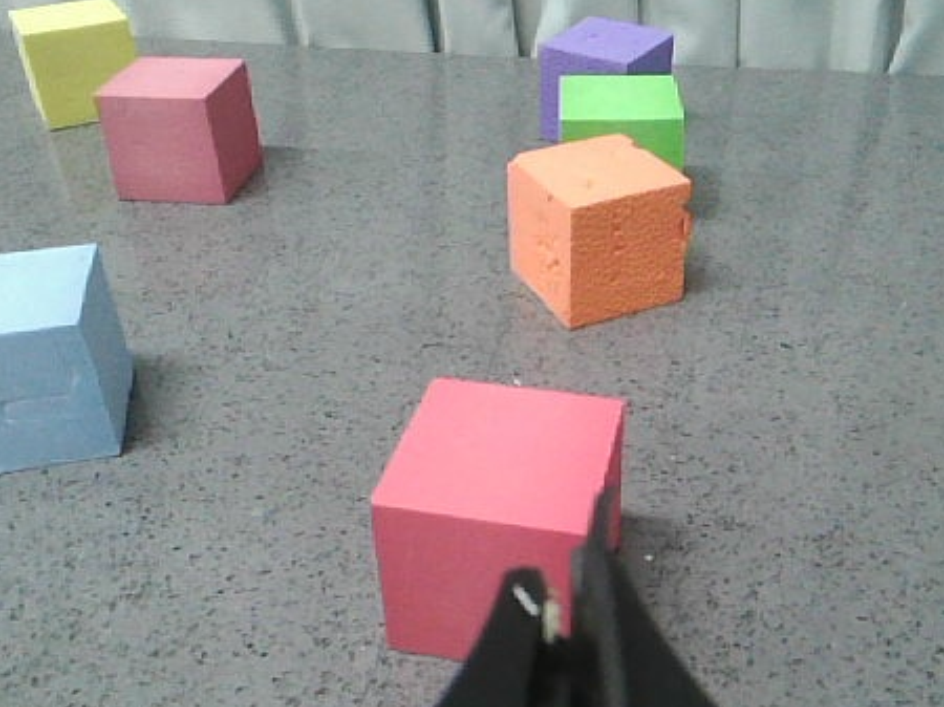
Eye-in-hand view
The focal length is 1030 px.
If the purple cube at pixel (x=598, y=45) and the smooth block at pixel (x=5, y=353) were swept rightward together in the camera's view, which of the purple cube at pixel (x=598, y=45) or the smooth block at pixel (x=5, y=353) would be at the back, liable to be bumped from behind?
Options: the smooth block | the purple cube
the smooth block
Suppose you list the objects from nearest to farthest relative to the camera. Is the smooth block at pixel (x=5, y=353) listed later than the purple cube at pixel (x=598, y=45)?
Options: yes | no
no
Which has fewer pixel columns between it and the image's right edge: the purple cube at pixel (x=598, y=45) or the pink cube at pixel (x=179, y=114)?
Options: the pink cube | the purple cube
the purple cube
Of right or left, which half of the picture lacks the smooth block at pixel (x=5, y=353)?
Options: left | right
right
